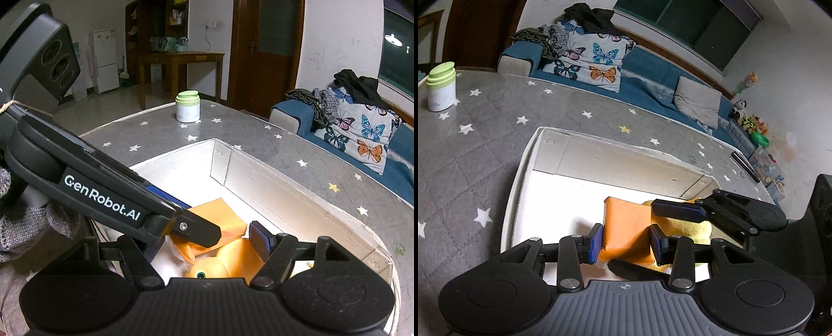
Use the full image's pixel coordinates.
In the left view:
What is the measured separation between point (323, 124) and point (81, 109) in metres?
3.547

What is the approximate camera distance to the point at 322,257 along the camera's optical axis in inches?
2.53

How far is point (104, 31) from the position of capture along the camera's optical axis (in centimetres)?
262.6

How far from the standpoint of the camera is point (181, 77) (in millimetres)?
2690

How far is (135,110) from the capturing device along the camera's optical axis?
96.71 inches

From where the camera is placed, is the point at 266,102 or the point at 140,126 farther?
the point at 266,102

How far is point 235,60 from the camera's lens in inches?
76.63

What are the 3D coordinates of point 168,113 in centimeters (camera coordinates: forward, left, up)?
(52.7, 11.3, 19.1)

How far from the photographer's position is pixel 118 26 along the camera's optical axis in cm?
291.5

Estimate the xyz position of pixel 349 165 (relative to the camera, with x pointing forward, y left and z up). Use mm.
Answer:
(364, -338, 33)

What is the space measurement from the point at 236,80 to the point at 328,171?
7.060 feet

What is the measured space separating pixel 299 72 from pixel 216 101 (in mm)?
1243

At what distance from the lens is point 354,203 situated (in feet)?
0.884

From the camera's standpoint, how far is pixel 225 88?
7.432 ft

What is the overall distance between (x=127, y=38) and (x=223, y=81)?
119.48 inches

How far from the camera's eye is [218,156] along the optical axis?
0.871ft

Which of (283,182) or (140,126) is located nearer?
(283,182)

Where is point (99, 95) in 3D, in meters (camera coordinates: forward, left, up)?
(3.366, 2.321, 1.810)

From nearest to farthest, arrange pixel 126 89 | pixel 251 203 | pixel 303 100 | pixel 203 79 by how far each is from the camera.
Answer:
pixel 251 203, pixel 303 100, pixel 203 79, pixel 126 89

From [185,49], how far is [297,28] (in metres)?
1.412

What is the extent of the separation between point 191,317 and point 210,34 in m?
2.720

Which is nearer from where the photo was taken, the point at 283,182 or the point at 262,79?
the point at 283,182

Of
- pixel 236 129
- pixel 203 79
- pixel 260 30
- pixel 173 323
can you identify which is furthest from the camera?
pixel 203 79
